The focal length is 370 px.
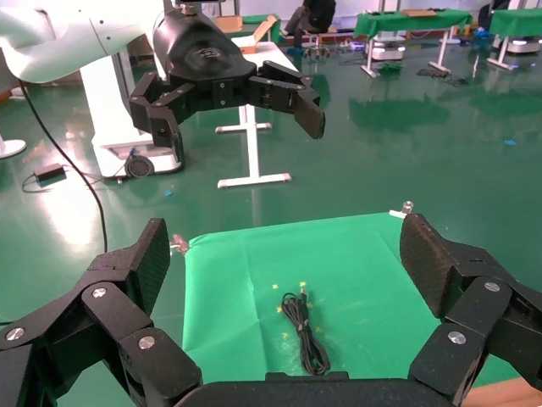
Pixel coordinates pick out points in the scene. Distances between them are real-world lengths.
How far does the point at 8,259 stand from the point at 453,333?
80.49 inches

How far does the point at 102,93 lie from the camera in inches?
86.06

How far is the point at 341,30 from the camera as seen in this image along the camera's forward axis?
14.163ft

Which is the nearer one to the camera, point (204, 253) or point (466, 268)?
point (466, 268)

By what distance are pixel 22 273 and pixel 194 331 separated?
4.240 feet

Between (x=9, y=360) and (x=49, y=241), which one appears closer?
(x=9, y=360)

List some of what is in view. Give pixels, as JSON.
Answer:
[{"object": "data cable", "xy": [304, 331]}]

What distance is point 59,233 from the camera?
1.823 meters

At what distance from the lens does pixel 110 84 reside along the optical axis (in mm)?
2162

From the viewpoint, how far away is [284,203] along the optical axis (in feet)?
6.534

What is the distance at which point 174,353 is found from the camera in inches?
3.06

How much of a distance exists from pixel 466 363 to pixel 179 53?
0.298 meters

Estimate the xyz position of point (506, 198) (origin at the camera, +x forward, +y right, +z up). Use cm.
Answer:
(196.7, 123.8, 2.5)

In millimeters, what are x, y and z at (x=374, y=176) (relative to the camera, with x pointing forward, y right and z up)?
(2194, 610, 157)

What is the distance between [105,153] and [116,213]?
590 mm

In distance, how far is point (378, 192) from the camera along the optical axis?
6.736 ft

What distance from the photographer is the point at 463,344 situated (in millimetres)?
79
